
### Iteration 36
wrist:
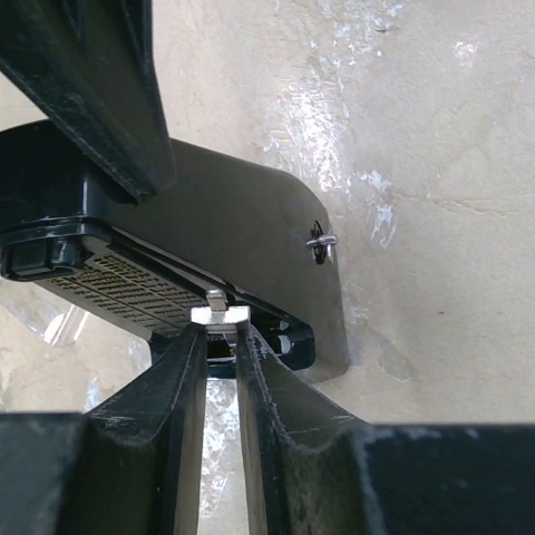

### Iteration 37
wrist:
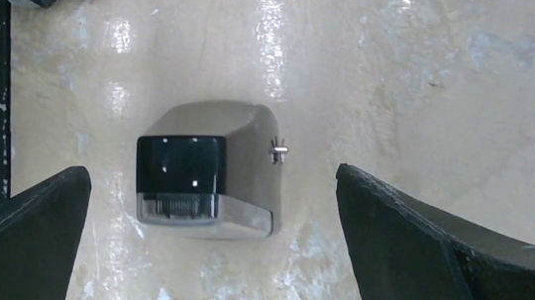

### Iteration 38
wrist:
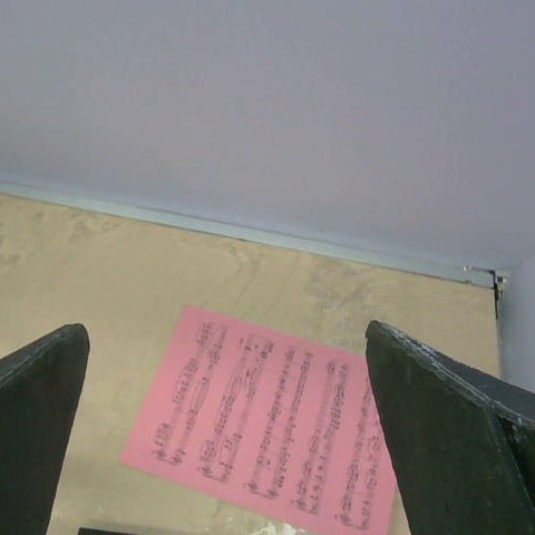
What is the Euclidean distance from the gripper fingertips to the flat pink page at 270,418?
44.1 cm.
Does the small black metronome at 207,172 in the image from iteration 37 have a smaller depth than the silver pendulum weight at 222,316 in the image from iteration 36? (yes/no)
No.

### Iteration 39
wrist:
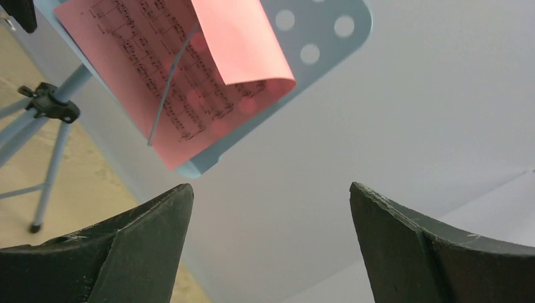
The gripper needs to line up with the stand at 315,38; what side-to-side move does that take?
4.6 cm to the right.

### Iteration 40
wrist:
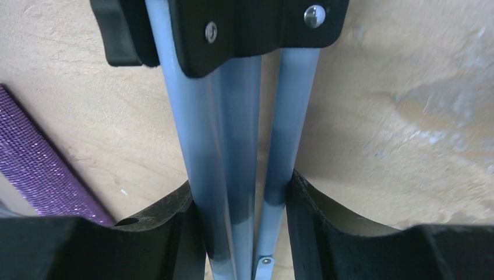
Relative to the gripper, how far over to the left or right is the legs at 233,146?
0.5 cm to the left.
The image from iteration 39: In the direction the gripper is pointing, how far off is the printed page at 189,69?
19.1 cm.
